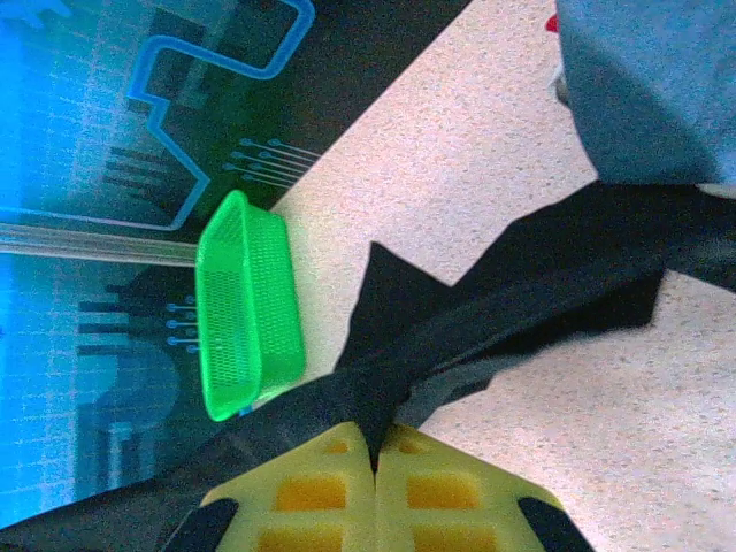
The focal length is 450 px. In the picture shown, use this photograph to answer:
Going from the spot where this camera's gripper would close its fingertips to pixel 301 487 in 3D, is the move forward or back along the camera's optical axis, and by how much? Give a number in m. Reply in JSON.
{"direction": "back", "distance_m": 0.021}

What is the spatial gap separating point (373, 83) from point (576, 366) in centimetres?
44.0

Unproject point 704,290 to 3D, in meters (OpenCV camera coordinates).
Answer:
(0.232, 0.007, 0.309)

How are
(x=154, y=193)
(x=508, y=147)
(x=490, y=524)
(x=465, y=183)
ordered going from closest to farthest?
(x=490, y=524) → (x=508, y=147) → (x=465, y=183) → (x=154, y=193)

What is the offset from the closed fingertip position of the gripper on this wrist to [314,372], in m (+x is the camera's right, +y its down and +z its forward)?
(-0.090, 0.111, 0.627)

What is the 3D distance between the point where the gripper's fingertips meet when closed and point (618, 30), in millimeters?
271

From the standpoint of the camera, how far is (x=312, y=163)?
0.76m

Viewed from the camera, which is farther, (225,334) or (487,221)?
(225,334)

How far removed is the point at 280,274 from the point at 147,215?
1.007 feet

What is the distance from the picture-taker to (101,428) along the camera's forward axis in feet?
2.70

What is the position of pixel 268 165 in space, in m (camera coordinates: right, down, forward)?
(-0.169, -0.194, 0.753)

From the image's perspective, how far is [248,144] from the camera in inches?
27.33

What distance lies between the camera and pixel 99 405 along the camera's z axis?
0.83 meters

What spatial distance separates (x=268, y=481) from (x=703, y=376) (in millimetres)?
344

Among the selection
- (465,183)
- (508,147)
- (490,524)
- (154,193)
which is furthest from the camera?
(154,193)

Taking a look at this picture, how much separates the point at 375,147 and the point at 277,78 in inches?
6.11

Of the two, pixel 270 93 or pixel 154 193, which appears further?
pixel 154 193

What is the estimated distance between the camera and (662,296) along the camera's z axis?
1.080 feet

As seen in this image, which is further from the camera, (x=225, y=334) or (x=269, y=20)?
(x=225, y=334)

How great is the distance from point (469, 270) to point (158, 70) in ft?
1.44

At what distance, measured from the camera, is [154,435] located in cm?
87.0

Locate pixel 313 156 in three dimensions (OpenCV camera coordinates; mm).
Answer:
(-93, -205, 746)

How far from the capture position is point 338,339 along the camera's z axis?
0.67 meters

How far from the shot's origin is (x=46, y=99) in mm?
556

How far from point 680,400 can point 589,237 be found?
0.14 metres

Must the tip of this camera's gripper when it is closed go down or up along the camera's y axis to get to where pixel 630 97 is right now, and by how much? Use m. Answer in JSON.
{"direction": "up", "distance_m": 0.144}

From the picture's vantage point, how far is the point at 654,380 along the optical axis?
32.9cm
